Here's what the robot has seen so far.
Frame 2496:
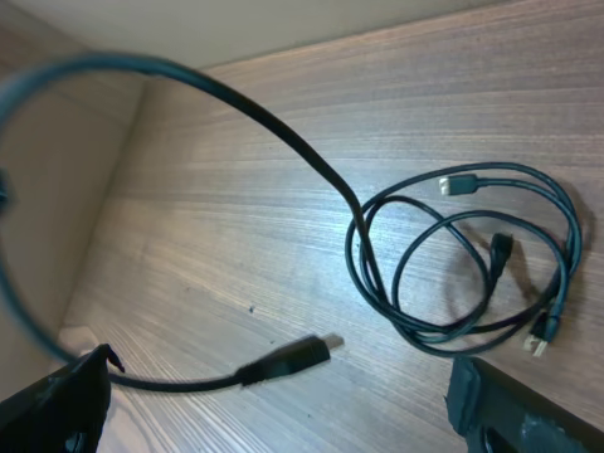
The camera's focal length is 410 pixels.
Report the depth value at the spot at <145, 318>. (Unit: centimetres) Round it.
67 centimeters
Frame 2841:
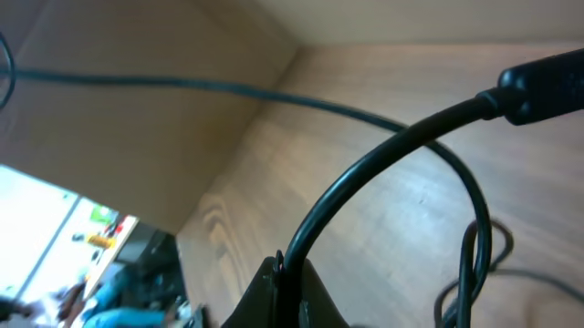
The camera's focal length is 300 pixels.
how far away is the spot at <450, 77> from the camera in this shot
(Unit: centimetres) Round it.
48 centimeters
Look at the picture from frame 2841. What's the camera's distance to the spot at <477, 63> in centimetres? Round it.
46 centimeters
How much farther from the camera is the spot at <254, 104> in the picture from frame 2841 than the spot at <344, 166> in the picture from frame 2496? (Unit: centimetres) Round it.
52 centimeters
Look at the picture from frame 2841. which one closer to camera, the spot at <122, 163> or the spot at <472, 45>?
the spot at <472, 45>
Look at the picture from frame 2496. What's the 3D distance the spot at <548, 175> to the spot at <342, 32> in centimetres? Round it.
32 centimeters
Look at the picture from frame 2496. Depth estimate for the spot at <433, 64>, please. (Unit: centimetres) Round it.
44 centimeters
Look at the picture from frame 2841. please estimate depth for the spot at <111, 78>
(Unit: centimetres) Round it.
82 centimeters
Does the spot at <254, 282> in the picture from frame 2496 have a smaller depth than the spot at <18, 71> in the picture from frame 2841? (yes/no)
yes
